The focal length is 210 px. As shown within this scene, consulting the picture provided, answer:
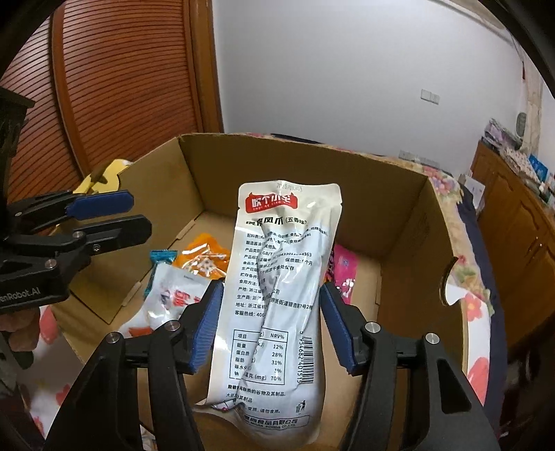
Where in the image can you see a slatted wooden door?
(121, 87)

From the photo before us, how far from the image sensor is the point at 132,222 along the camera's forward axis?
106mm

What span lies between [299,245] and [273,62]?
6.536 ft

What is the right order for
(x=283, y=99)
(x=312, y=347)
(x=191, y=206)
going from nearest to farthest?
(x=312, y=347) → (x=191, y=206) → (x=283, y=99)

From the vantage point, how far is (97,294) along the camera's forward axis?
6.61 inches

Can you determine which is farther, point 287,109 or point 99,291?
point 287,109

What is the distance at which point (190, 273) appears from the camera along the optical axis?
20.2cm

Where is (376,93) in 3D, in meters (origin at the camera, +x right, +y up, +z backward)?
(0.854, 1.117, -1.329)

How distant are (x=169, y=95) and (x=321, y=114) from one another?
1.33m

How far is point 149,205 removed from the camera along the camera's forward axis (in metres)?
0.23

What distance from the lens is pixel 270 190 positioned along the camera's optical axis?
0.492 ft

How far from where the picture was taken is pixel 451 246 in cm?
9.9

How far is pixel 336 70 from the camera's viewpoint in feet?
4.35

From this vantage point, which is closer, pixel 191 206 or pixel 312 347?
pixel 312 347

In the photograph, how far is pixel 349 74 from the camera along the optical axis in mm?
1308

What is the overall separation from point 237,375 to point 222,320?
3.2cm

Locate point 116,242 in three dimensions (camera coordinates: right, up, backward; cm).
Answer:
(-8.8, -0.7, -9.7)

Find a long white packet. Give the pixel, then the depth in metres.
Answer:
(278, 291), 0.103 metres

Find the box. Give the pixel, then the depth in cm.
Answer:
(399, 215), 19.9 cm

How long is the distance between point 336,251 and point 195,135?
0.23 m
